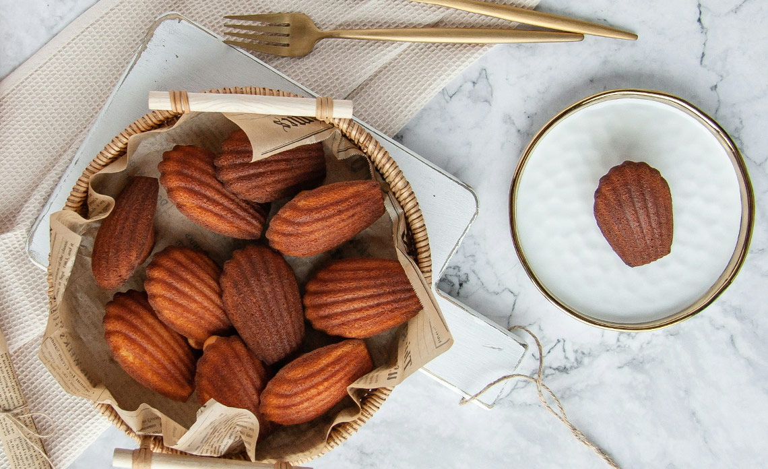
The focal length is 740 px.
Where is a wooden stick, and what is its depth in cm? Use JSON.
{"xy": [248, 104], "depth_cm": 38.4}
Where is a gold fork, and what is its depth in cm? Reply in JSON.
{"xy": [307, 34], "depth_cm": 47.6}
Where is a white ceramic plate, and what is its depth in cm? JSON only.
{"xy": [580, 237], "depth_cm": 49.5}
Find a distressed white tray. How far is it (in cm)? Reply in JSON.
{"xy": [430, 186], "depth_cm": 47.8}
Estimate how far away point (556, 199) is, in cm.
49.0
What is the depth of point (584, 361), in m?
0.528
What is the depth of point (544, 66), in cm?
50.0
